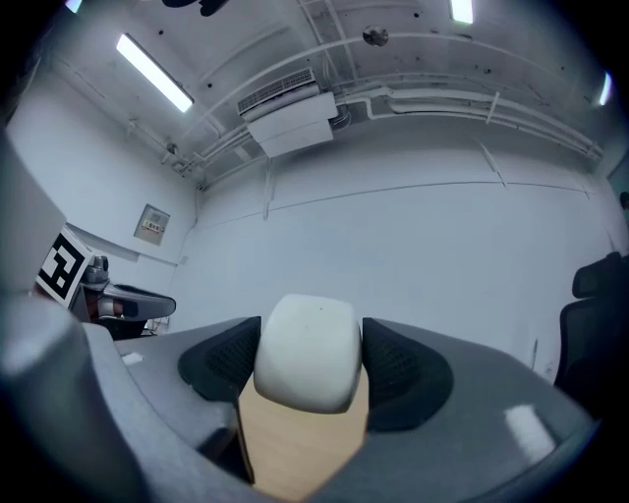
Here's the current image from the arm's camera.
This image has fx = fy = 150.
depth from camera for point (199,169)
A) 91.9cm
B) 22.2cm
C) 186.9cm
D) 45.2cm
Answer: C)
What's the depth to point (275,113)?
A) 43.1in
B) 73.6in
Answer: A)
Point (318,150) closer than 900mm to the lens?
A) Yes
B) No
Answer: B)
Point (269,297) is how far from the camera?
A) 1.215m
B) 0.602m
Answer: A)
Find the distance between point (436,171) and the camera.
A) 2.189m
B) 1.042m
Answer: B)
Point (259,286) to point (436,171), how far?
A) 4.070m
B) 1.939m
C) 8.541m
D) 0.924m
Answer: B)
